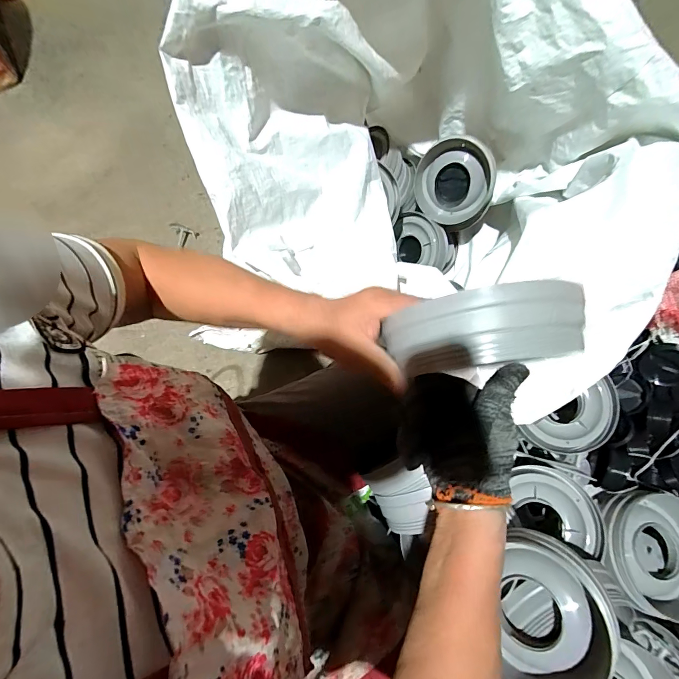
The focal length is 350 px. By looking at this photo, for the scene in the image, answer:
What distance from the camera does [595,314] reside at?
431 mm

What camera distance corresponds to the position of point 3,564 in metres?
0.133

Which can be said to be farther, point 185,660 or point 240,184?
point 240,184

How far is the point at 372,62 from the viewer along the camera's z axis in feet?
1.769

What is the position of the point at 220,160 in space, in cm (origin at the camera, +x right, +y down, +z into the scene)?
(-14.8, -22.4, 48.0)

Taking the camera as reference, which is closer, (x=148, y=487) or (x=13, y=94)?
(x=148, y=487)

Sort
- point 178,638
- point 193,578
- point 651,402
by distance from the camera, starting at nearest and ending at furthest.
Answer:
point 178,638
point 193,578
point 651,402

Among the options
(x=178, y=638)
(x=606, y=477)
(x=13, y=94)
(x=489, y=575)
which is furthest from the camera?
(x=13, y=94)

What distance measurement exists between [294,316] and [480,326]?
16.4 cm

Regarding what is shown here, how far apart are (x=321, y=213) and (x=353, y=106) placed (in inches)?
8.33

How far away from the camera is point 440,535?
267 millimetres

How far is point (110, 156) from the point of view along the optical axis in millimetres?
1239

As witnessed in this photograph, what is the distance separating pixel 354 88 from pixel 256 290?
49.3cm

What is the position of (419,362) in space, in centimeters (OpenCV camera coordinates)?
(5.8, 1.8, 25.1)

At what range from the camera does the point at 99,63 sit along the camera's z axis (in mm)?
1269

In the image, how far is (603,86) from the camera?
0.473 metres

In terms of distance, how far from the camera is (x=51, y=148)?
1.299m

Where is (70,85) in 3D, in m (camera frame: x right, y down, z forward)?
(-0.856, -0.803, 1.261)

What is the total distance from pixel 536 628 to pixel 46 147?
5.894 ft

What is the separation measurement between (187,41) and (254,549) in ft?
1.767

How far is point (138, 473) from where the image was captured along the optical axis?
20.7cm

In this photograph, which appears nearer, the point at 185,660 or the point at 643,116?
the point at 185,660

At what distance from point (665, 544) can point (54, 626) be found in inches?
27.96
